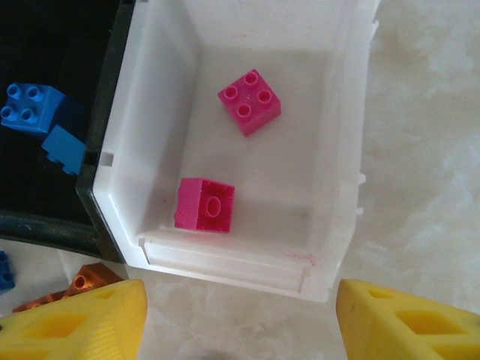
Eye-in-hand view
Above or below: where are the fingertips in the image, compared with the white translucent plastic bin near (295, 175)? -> Below.
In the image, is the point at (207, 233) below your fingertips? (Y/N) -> N.
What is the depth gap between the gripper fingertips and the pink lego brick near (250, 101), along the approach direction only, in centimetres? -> ~13.1cm.
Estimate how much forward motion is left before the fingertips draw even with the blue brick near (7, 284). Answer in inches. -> ~3.8in.
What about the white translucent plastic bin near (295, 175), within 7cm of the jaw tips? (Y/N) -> N.
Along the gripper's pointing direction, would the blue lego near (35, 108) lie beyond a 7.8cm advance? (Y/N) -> Y.
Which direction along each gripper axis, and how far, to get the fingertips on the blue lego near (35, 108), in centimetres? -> 14.0cm left, 3.2cm up, 13.4cm forward.
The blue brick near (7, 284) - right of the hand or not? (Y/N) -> N.
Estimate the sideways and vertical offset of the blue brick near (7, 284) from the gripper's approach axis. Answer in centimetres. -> 17.6cm left, 9.3cm down.
